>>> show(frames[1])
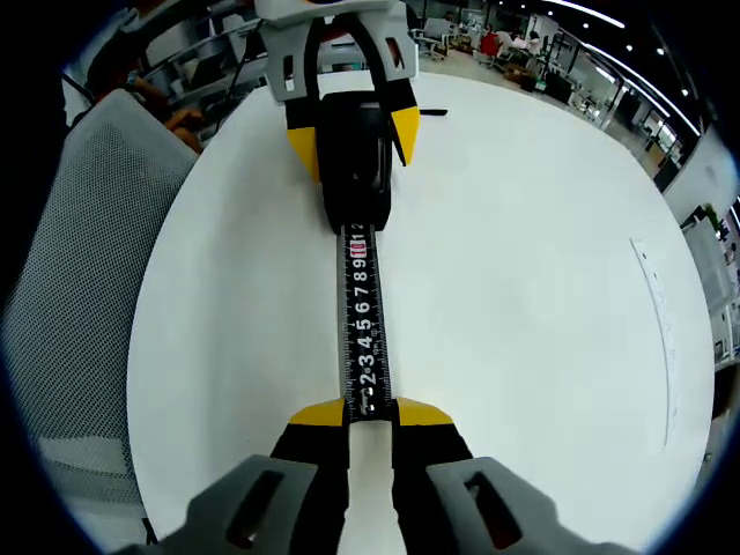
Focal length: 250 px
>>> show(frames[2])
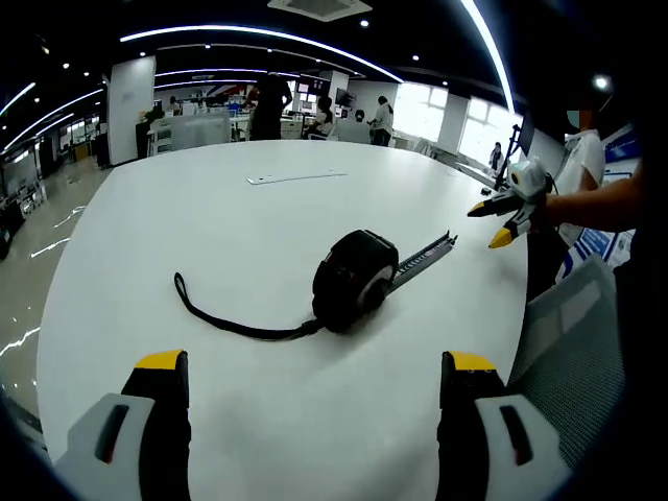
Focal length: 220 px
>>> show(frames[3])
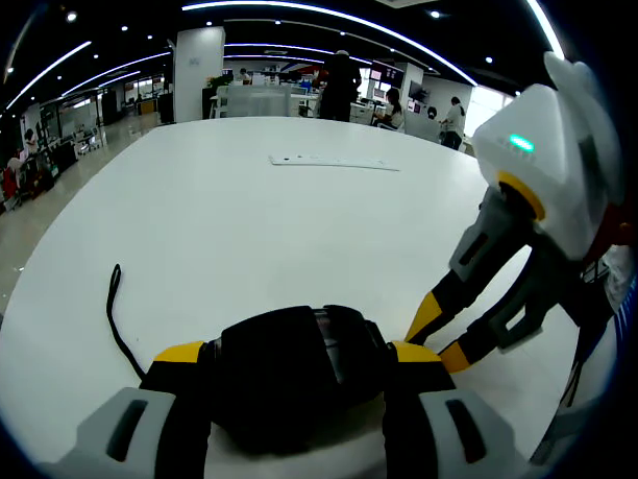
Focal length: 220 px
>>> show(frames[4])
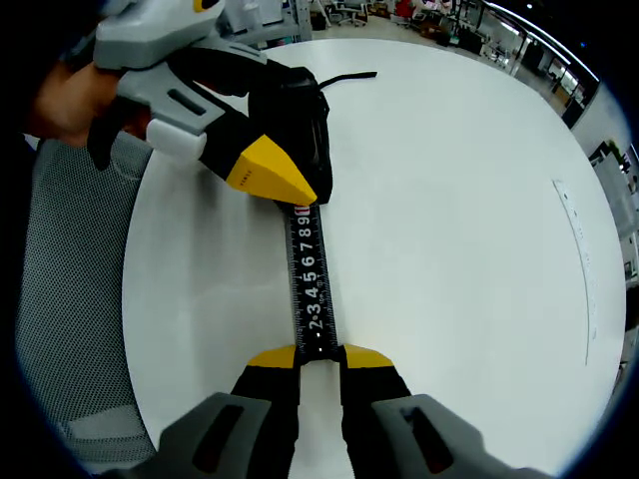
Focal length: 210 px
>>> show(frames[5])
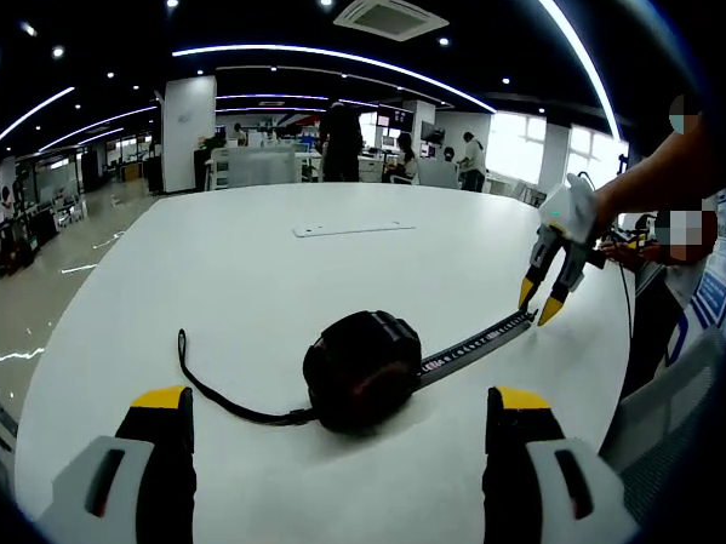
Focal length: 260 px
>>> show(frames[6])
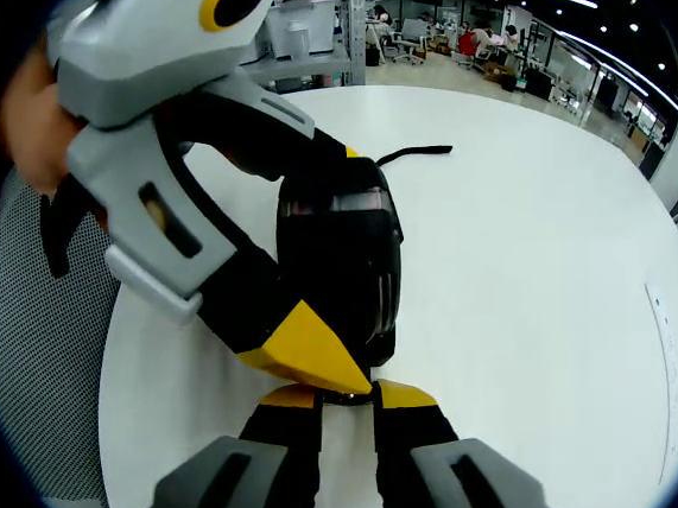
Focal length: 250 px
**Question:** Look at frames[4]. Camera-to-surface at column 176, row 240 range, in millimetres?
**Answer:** 157

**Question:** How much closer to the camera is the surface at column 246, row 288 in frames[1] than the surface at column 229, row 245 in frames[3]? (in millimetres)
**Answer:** 57

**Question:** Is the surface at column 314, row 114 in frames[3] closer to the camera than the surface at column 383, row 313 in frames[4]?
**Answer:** No.

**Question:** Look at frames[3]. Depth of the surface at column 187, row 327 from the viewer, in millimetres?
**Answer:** 136

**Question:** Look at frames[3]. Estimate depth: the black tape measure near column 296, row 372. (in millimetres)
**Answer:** 67

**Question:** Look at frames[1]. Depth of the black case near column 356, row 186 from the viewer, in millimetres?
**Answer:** 138

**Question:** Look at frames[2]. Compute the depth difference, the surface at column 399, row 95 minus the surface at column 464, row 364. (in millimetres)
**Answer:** 4970

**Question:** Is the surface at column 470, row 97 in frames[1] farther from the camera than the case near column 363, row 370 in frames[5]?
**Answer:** Yes.

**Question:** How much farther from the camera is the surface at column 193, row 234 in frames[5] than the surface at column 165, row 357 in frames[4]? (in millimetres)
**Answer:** 343

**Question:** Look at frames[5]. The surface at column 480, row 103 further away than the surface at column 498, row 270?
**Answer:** Yes.

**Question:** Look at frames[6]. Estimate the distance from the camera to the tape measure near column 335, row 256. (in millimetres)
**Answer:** 81

